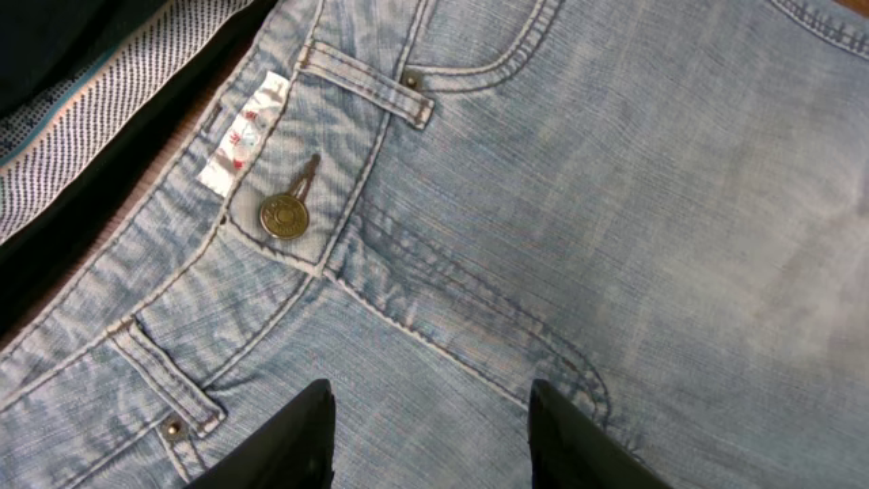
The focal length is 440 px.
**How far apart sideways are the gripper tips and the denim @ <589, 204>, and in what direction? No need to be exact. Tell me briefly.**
Estimate: 7 centimetres to the right.

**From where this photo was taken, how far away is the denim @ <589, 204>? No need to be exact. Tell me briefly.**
Roughly 20 centimetres.

